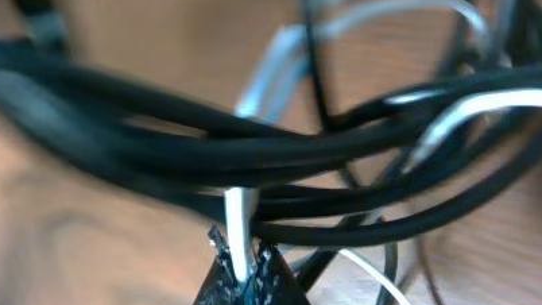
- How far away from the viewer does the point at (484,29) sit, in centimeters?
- About 19.7 cm.
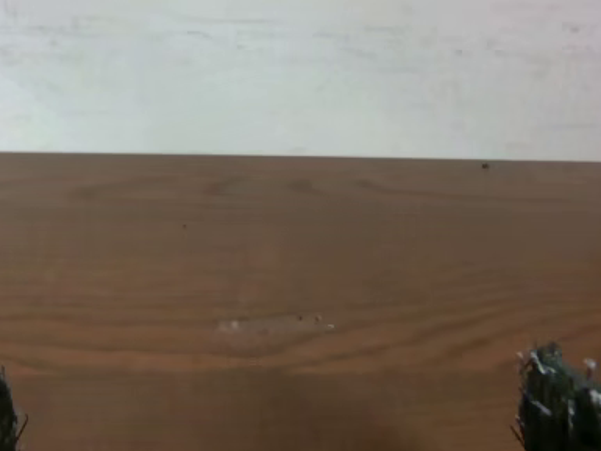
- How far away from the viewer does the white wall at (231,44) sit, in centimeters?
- About 54.6 cm.
